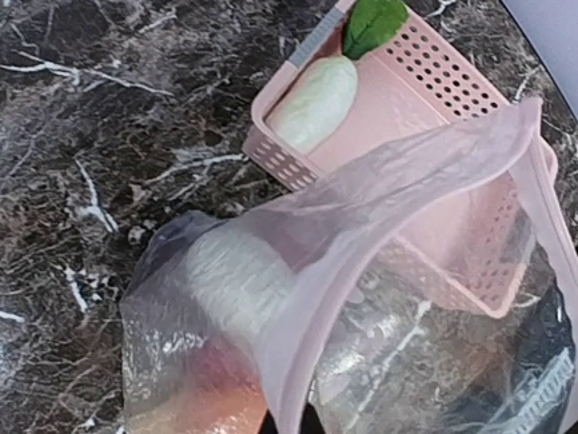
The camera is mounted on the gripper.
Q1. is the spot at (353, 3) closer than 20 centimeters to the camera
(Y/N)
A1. N

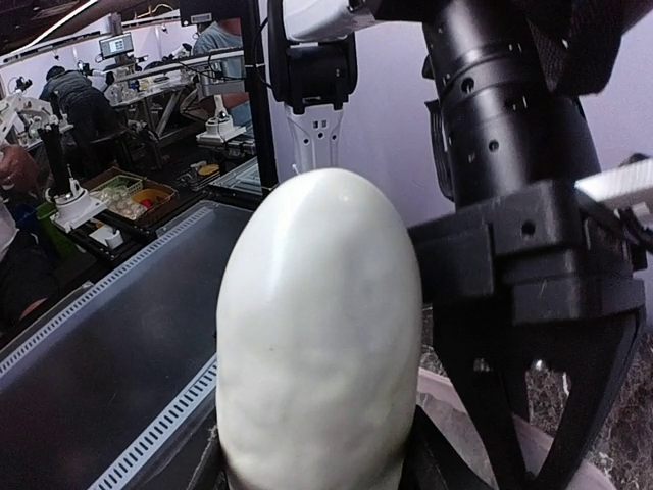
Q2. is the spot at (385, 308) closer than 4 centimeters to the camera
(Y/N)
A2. N

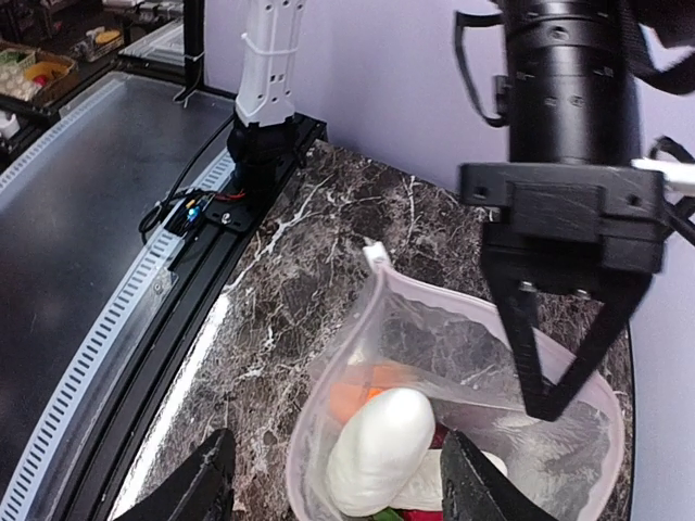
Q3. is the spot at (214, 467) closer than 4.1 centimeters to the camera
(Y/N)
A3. N

